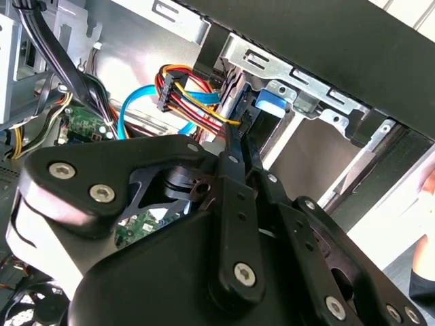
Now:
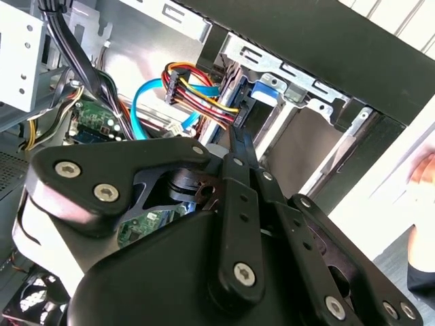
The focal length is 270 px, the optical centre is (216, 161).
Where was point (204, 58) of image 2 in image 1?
[201, 63]
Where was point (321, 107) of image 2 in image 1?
[336, 119]
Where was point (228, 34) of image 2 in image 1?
[230, 35]
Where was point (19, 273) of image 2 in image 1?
[5, 290]
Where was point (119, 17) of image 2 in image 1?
[111, 17]
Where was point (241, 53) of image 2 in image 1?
[245, 57]
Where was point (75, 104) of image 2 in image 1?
[65, 110]
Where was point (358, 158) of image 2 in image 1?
[377, 177]
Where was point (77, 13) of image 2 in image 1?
[63, 12]
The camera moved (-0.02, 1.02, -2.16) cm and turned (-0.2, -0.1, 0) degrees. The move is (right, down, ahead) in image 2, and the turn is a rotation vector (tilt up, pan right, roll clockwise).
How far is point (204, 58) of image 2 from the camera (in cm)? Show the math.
Match in image 1: (201, 63)
Lens distortion: small
With the camera's turn undone = (201, 63) rotated by (0.2, 0.1, 0) degrees = (201, 62)
Parallax in y = 62 - 58 = 4 px, too small to triangulate
Depth by eye ≈ 15.0 cm
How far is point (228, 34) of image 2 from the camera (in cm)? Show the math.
Match in image 1: (230, 35)
Lens distortion: small
With the camera's turn undone = (230, 35) rotated by (0.2, 0.1, 0) degrees = (230, 34)
Parallax in x = 230 - 228 = 2 px, too small to triangulate
Depth by eye ≈ 14.5 cm
